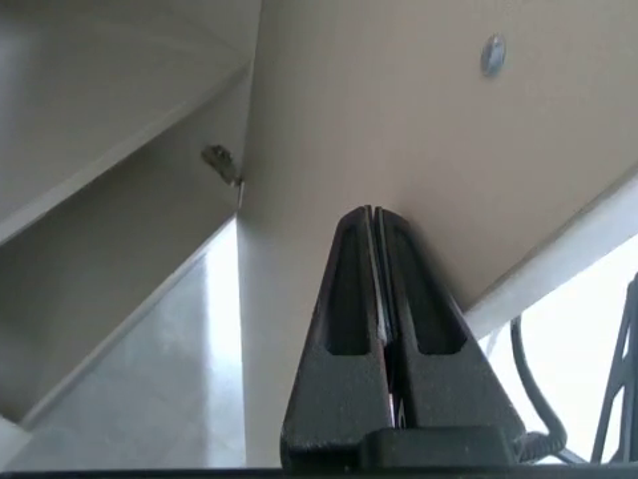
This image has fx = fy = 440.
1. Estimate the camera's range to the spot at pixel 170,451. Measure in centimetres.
64.3
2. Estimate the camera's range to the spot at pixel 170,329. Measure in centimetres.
65.4
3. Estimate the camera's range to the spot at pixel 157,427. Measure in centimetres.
64.4
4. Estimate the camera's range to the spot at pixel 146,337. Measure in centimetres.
62.3
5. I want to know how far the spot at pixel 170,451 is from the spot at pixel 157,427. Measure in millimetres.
40
